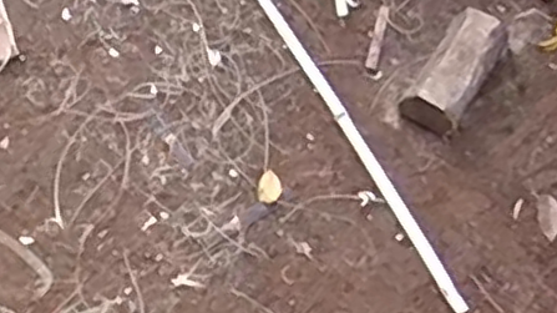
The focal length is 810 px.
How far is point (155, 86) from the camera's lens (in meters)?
1.876

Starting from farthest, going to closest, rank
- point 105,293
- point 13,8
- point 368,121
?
point 13,8
point 368,121
point 105,293

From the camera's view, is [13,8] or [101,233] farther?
[13,8]

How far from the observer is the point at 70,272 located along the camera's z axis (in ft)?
5.467

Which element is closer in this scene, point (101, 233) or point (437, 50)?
point (101, 233)

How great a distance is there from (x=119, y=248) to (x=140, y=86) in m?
0.404

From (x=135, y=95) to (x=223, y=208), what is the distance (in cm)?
36.3

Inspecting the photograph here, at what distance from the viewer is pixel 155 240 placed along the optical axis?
1.688 metres

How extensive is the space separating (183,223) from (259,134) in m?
0.269

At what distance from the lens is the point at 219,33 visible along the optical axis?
1.968 metres

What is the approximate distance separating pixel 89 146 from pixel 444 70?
798mm

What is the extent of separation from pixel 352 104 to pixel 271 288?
19.03 inches

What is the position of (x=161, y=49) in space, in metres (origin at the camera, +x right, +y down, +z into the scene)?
(-0.282, -0.258, 1.934)

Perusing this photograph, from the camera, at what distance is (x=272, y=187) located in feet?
5.712

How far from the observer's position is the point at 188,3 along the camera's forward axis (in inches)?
79.13

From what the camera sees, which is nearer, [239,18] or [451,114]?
[451,114]

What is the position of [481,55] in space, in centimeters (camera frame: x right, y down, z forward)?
(44.1, -22.0, 177.9)

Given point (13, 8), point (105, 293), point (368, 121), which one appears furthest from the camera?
point (13, 8)

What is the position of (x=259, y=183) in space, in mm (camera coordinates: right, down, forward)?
(-41, 58, 1749)

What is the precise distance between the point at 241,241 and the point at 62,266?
37.2cm

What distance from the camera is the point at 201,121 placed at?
182.5 cm

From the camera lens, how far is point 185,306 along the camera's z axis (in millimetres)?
1618

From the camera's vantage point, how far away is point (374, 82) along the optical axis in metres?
1.879
